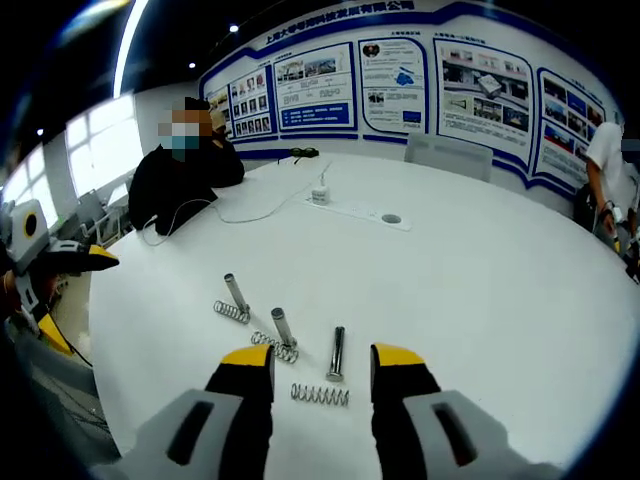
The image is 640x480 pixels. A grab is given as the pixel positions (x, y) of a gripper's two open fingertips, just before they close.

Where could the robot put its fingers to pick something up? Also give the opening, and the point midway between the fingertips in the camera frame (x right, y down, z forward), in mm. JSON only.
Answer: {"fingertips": [[224, 294], [250, 295]], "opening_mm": 35, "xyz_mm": [-102, 57, 231]}

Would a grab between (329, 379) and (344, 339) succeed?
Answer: No

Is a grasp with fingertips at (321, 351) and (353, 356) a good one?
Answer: Yes

